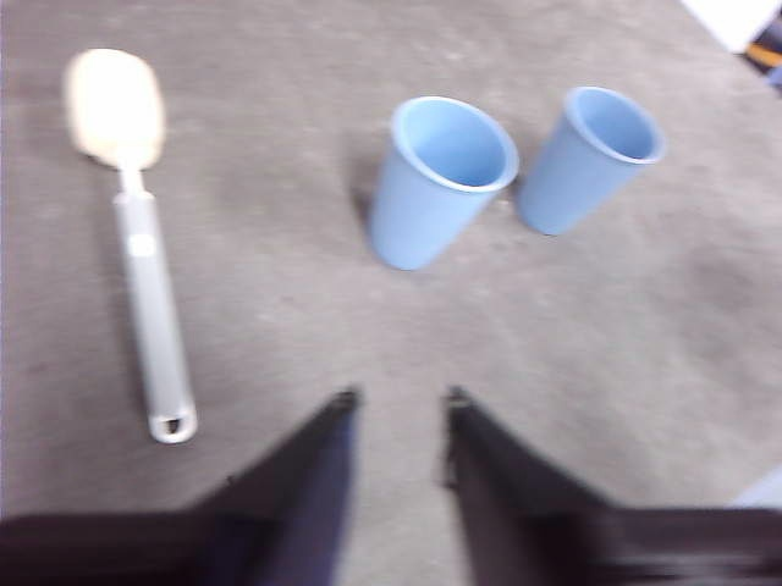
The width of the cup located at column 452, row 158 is 7.2 cm.
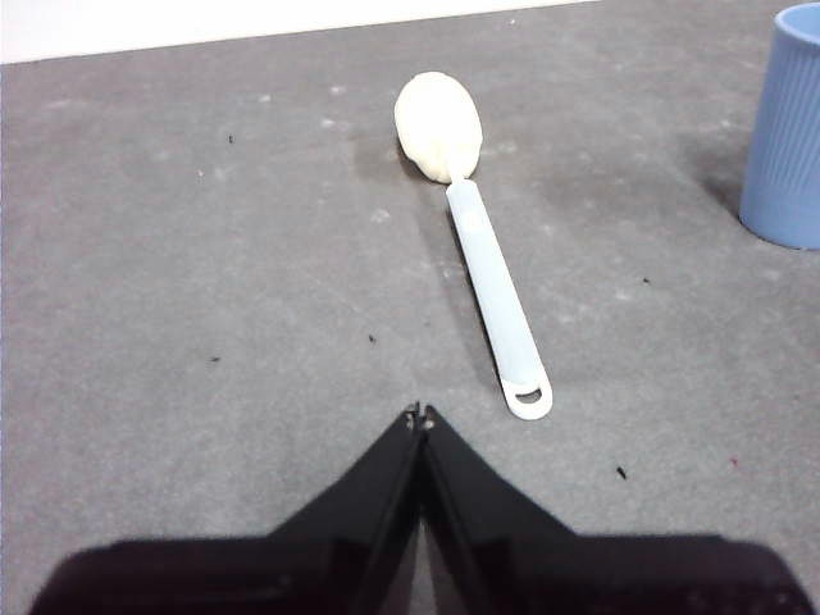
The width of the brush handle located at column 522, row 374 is 1.7 cm.
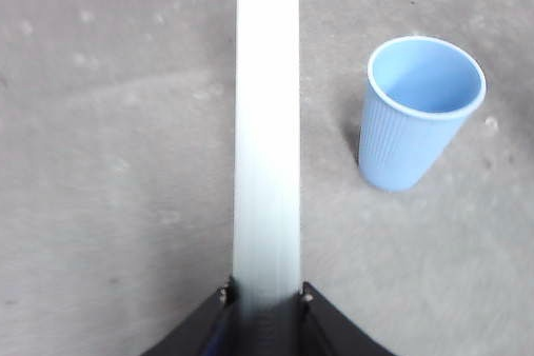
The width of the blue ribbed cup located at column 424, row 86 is 7.5 cm.
